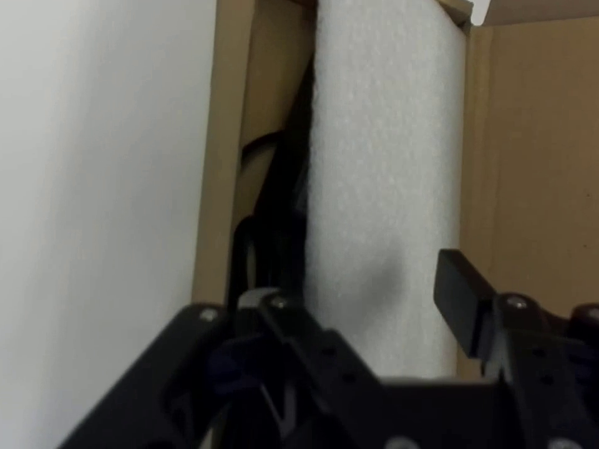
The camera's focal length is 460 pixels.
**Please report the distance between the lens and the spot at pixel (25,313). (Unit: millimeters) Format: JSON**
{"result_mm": 177}

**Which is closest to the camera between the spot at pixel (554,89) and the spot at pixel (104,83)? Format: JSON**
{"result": "spot at pixel (104,83)"}

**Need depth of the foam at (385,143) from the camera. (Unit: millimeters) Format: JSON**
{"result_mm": 189}

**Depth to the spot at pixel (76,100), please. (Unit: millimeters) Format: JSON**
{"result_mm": 187}

